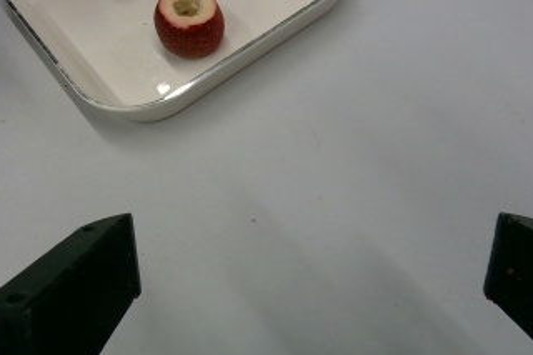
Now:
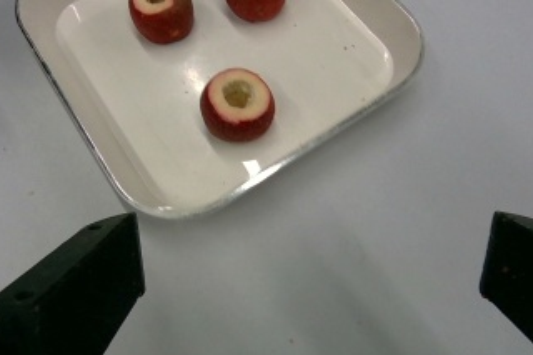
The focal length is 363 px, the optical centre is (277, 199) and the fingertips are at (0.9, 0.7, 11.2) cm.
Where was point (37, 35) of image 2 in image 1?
out of view
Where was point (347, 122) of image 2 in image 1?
[288, 18]
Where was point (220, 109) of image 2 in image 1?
[170, 17]
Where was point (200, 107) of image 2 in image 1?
[154, 21]
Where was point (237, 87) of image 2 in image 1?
[186, 3]
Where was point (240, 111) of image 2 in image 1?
[189, 18]
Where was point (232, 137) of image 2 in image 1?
[186, 50]
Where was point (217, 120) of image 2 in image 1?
[168, 29]
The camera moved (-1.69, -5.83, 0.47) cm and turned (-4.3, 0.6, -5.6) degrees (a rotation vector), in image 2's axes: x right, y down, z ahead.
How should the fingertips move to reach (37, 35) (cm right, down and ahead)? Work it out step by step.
In image 1: out of view, so can't triangulate
Estimated depth ≈ 16.8 cm
Right of the camera = (x − centre x) × depth / focal length = (37 − 277) × 16.8 / 363 = -11.1 cm
Down from the camera = (y − centre y) × depth / focal length = (35 − 199) × 16.8 / 363 = -7.6 cm
Offset = (right, down, depth) − fingertips = (-11.1, -7.6, 16.8) − (0.9, 0.7, 11.2) = (-12.0, -8.3, 5.6) cm
Would closing now pinch that exact spot? no
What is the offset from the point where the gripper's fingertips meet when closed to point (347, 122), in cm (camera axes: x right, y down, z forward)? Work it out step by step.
In image 1: (288, 18)
Lens distortion: small
Without the rotation = (288, 18) rotated by (4.3, -0.6, 5.6) degrees = (304, -15)
Disparity in y = -15 − 122 = -137 px
Pixels from centre = -15 − 199 = -214 px
Depth = (focal length × move down − pixels from centre × move ahead) / disparity = (363 × (-5.83) − (-214) × 0.47) / (-137) = (-2116.29 − (-100.58)) / (-137) = -2015.71 / (-137) = 14.7 cm
Right of the camera = (x − centre x) × depth / focal length = (347 − 277) × 14.7 / 363 = 2.8 cm
Down from the camera = (y − centre y) × depth / focal length = (122 − 199) × 14.7 / 363 = -3.1 cm
Offset = (right, down, depth) − fingertips = (2.8, -3.1, 14.7) − (0.9, 0.7, 11.2) = (1.9, -3.8, 3.5) cm
Would closing now pinch that exact spot? no
